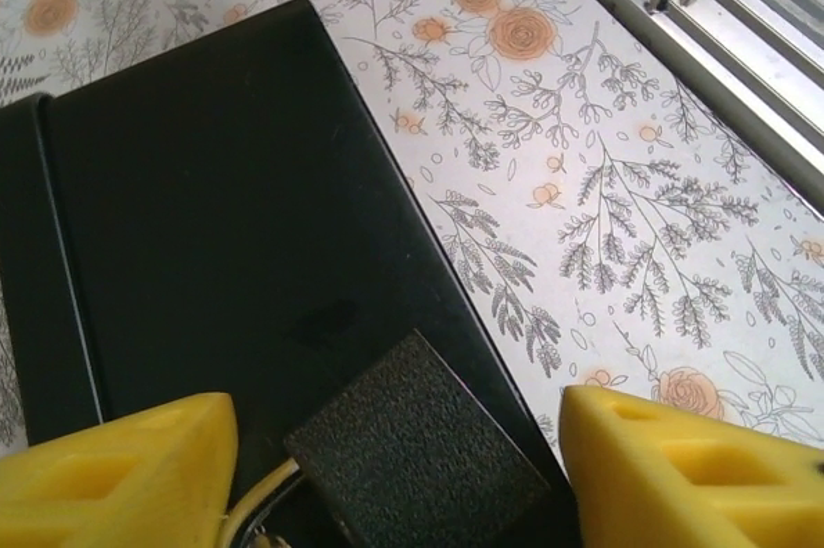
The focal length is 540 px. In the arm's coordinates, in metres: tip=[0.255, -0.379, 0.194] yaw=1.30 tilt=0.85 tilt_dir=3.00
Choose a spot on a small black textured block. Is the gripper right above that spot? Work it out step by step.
Small black textured block: at (416, 444)
Where the gripper would land: (395, 414)
Offset right in the image: about 0.004 m
Offset up in the image: about -0.005 m
Image right, in the arm's axes = (cos(yaw), sin(yaw)) = (cos(1.30), sin(1.30)) = (0.267, 0.964)
Image up, in the arm's axes = (-sin(yaw), cos(yaw)) = (-0.964, 0.267)
Move = offset right * image right + offset up * image up = 0.004 * (0.267, 0.964) + (-0.005) * (-0.964, 0.267) = (0.006, 0.003) m
New position = tip + move = (0.255, -0.379) + (0.006, 0.003) = (0.261, -0.376) m
Distance to move = sqrt(0.006^2 + 0.003^2) = 0.007 m
Lined up (within 0.02 m)? 0.007 < 0.02, so yes
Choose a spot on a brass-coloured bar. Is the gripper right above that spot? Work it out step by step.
Brass-coloured bar: at (254, 493)
Where the gripper would land: (395, 414)
Offset right in the image: about -0.024 m
Offset up in the image: about -0.012 m
Image right, in the arm's axes = (cos(yaw), sin(yaw)) = (cos(1.30), sin(1.30)) = (0.267, 0.964)
Image up, in the arm's axes = (-sin(yaw), cos(yaw)) = (-0.964, 0.267)
Move = offset right * image right + offset up * image up = -0.024 * (0.267, 0.964) + (-0.012) * (-0.964, 0.267) = (0.005, -0.026) m
New position = tip + move = (0.255, -0.379) + (0.005, -0.026) = (0.260, -0.405) m
Distance to move = sqrt(0.005^2 + (-0.026)^2) = 0.026 m
Lined up (within 0.02 m)? 0.026 >= 0.02, so no
